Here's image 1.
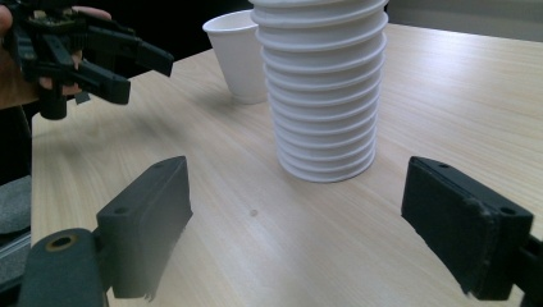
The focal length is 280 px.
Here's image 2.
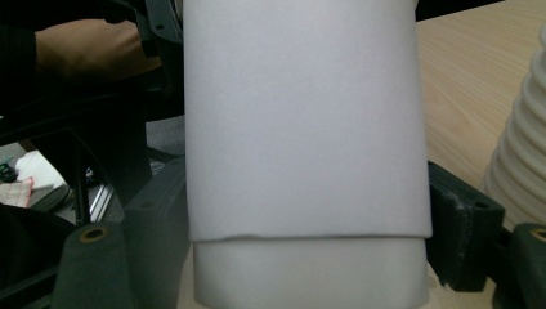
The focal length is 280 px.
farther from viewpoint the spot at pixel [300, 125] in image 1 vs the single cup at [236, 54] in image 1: The single cup at [236, 54] in image 1
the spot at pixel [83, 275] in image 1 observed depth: 5.0 cm
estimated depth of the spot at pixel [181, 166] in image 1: 9.0 cm
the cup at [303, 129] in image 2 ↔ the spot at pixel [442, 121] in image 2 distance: 25.5 cm
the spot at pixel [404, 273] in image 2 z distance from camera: 6.3 cm
